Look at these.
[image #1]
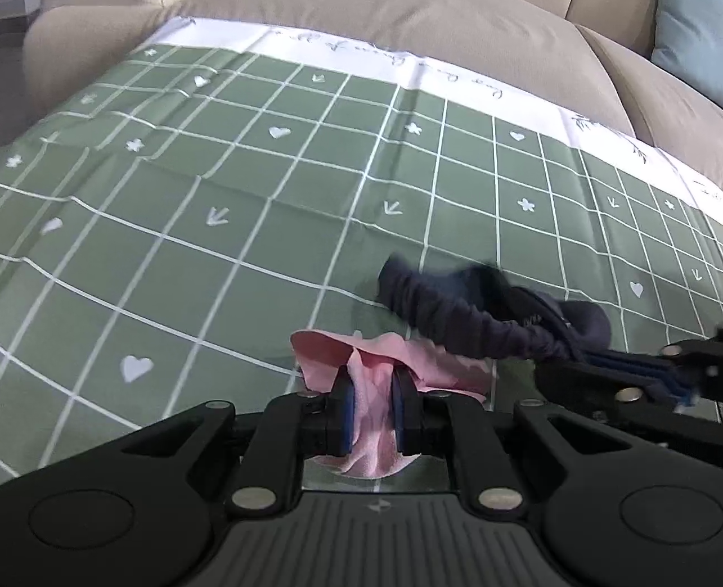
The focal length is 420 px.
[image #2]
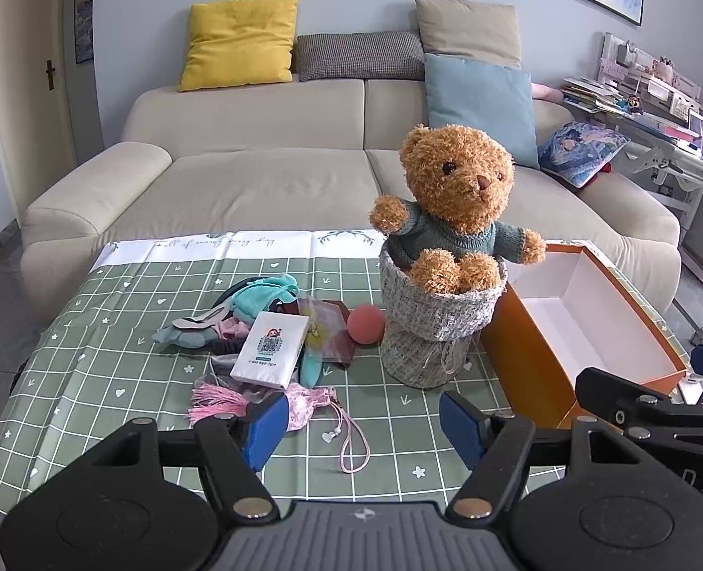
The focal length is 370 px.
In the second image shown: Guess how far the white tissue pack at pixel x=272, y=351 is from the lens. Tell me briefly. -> Around 16.6 inches.
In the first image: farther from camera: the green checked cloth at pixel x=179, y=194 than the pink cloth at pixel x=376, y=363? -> Yes.
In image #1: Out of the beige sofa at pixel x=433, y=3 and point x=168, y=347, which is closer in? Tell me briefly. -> Point x=168, y=347 is closer to the camera.
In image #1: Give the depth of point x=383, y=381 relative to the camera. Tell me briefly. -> Its depth is about 5.4 inches.
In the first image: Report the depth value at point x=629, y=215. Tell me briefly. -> It's 12.1 inches away.
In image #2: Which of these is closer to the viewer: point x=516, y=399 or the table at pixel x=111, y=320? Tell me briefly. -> Pretty sure it's point x=516, y=399.
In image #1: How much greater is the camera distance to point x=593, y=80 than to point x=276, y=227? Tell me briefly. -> About 11.2 inches.
